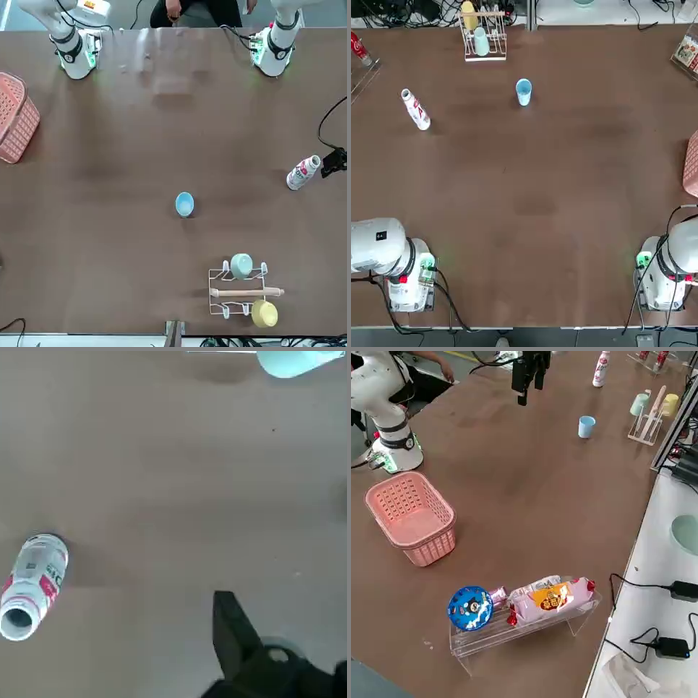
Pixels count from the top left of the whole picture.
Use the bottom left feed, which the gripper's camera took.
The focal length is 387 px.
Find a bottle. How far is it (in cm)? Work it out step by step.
Location: (33, 586)
Opposite edges: (8, 577), (56, 598)
Size in the image = √((56 − 8)² + (598 − 577)²) = 52 px
True size ≈ 5.7 cm
Distance = focal length × true size ÷ size in the image = 387 × 5.7 ÷ 52 = 42.4 cm
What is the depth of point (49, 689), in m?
0.58
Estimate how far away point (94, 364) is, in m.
0.53
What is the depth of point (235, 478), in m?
0.56
